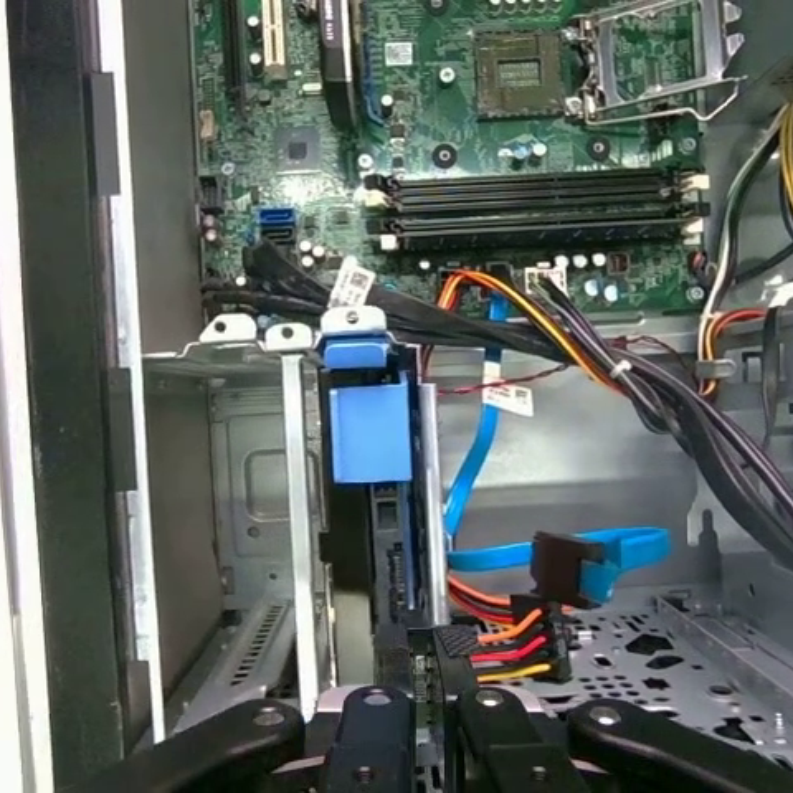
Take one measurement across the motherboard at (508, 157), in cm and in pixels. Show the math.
Physical span ≈ 24.5 cm
Opposite edges: (199, 157), (701, 157)
Span in the image = 701 − 199 = 502 px
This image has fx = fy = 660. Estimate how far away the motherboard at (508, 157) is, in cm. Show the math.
Depth = focal length × physical span ÷ span in the image = 660 × 24.5 ÷ 502 = 32.2 cm
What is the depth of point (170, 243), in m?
0.263
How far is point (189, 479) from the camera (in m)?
0.286
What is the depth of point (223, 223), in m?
0.317
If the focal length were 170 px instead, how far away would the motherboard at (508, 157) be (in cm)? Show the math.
Depth = focal length × physical span ÷ span in the image = 170 × 24.5 ÷ 502 = 8.3 cm
